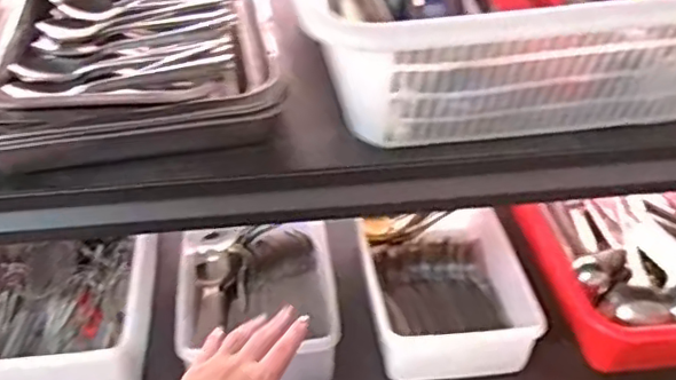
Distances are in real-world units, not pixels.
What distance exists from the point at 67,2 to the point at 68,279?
14.33 inches

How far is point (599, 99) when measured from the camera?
48.9 centimetres

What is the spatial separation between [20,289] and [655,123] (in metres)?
0.694

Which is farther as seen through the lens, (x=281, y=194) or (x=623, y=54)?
(x=281, y=194)

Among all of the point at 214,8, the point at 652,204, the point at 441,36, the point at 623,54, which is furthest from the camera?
the point at 652,204

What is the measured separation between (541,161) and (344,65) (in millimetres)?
179

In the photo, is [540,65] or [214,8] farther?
[214,8]

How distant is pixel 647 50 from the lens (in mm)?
459

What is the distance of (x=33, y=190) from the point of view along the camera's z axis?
0.482m

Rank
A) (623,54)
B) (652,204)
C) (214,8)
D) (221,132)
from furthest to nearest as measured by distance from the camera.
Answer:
(652,204), (214,8), (221,132), (623,54)

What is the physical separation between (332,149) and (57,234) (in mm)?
227

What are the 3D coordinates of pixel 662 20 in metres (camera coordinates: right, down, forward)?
(0.204, -0.109, 0.434)

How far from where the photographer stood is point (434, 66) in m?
0.435

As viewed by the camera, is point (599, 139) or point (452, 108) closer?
point (452, 108)

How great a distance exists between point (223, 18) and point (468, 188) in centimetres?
24.7

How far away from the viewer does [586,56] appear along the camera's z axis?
0.451 m

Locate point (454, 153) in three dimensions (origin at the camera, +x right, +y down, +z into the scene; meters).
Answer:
(0.086, -0.028, 0.511)

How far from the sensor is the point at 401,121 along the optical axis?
0.476m

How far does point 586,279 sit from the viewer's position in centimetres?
73.7

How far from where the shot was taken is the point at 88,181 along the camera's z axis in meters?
0.493

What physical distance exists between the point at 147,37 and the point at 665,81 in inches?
15.75

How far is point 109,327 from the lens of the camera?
741mm

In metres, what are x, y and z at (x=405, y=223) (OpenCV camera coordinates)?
(0.084, 0.042, 0.876)
